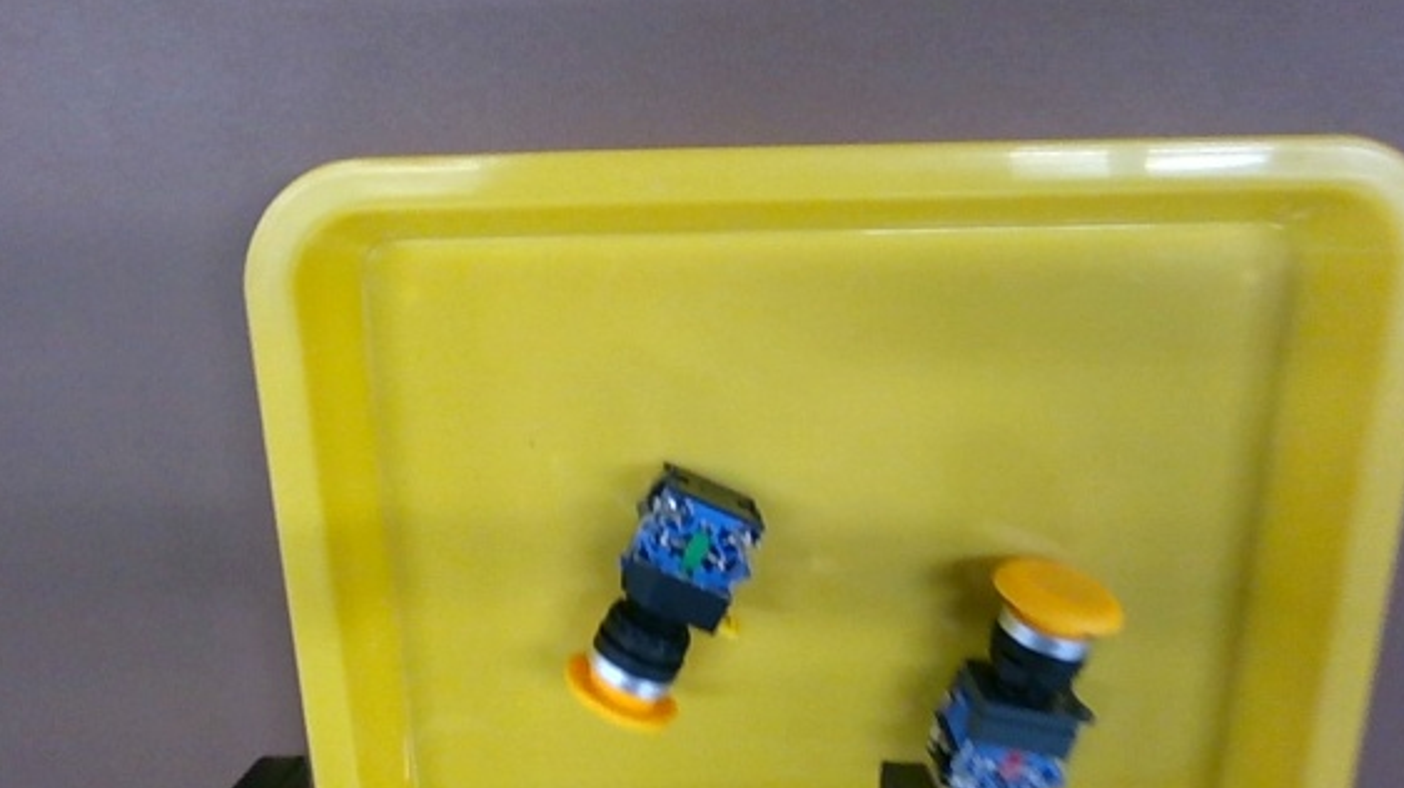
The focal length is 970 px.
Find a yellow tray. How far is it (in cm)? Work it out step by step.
Location: (1128, 360)
Edge pixels: (286, 564), (1396, 539)
Apparent size = sqrt((1396 - 286)^2 + (564 - 539)^2) = 1110 px
Physical size: about 33.0 cm
Distance from the camera = focal length * physical size / apparent size = 970 * 33.0 / 1110 = 28.8 cm
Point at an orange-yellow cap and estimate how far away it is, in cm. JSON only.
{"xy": [1051, 597], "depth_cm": 29.8}
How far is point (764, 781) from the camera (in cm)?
34.4
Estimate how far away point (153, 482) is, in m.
0.312
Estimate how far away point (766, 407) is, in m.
0.306
